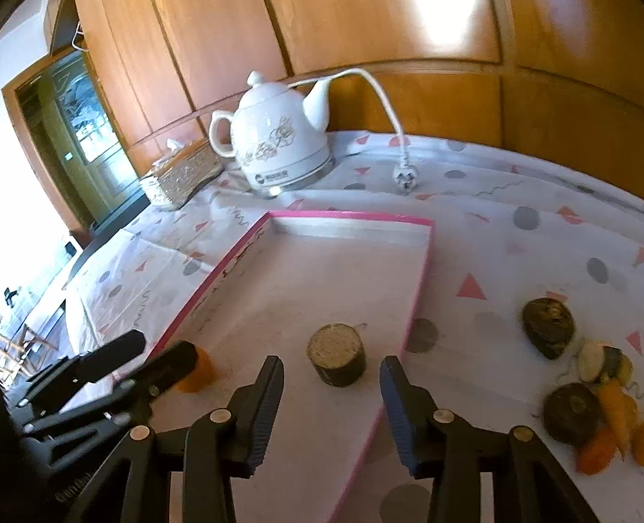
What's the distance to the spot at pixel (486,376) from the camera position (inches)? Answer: 5.9 in
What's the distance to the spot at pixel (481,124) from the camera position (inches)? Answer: 13.1 in
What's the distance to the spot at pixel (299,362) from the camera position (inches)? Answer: 7.6 in
